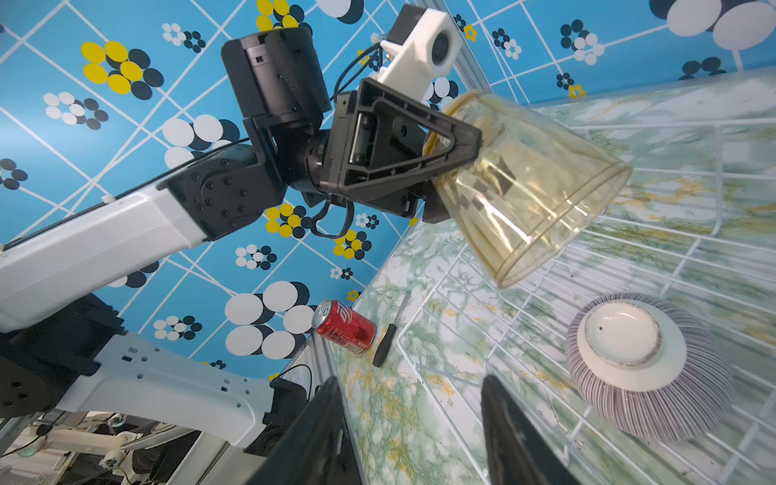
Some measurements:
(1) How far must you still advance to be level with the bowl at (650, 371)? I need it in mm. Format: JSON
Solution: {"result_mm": 72}
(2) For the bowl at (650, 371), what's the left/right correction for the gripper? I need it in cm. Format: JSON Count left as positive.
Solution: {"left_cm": -17.8}
